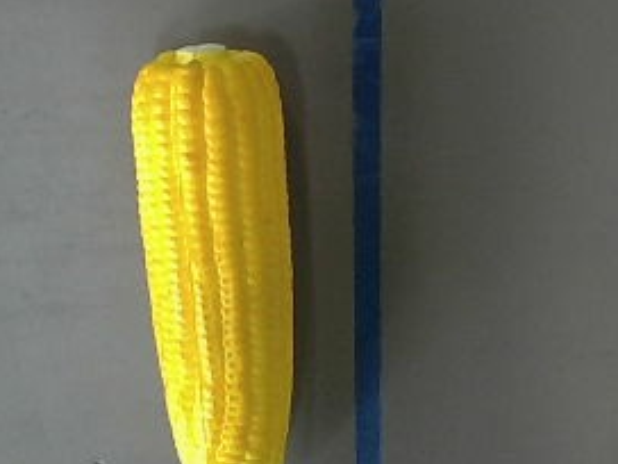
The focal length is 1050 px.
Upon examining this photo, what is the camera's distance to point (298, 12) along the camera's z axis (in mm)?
363

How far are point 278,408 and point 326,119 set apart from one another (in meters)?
0.10

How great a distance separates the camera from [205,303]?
1.130ft

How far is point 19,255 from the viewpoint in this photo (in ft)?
1.27

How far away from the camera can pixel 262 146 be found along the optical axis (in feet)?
1.09

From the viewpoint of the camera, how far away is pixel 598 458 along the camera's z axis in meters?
0.42

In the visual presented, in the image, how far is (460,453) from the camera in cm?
41.7

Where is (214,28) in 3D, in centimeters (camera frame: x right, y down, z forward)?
(-3.3, -7.1, 36.4)

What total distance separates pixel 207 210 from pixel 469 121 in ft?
0.34

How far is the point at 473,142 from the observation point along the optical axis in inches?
14.94

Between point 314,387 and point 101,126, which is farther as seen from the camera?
point 314,387

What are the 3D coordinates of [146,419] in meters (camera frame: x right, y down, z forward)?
(-0.062, 0.071, 0.408)

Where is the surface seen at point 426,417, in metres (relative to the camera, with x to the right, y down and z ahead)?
(0.045, 0.070, 0.412)

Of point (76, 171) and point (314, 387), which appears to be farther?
point (314, 387)

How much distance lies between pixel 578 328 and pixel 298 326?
0.344 feet

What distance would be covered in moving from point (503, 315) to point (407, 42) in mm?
109

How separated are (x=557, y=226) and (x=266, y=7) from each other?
0.13 metres

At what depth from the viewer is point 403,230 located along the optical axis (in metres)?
0.39

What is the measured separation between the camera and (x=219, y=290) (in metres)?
0.34

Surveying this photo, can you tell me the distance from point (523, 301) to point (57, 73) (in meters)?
0.19

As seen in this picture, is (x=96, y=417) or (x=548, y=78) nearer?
(x=548, y=78)
